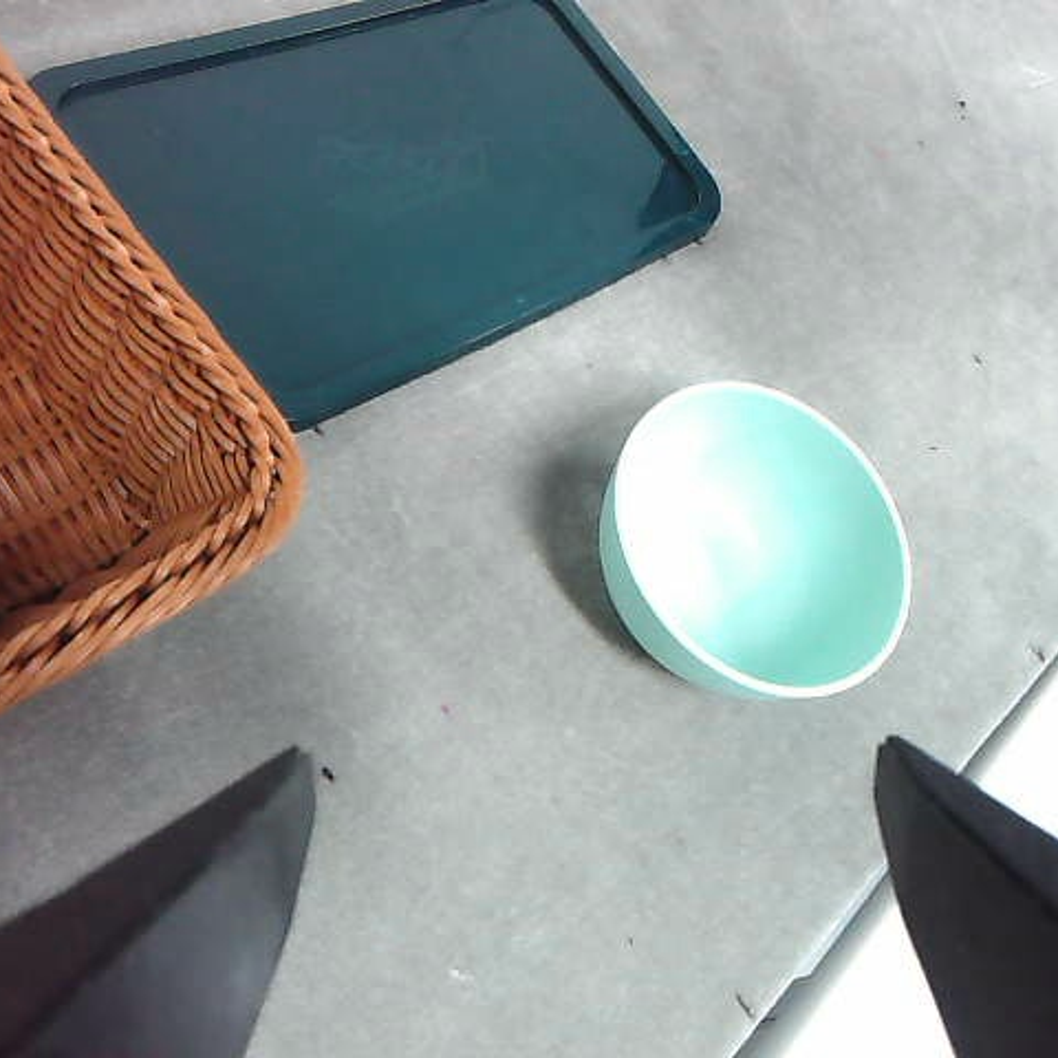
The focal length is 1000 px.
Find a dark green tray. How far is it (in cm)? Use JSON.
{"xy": [384, 186], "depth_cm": 41.0}
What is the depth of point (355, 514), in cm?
35.3
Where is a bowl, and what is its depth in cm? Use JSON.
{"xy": [761, 541], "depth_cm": 42.3}
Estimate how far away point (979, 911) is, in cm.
9.4
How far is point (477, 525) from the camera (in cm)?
37.0
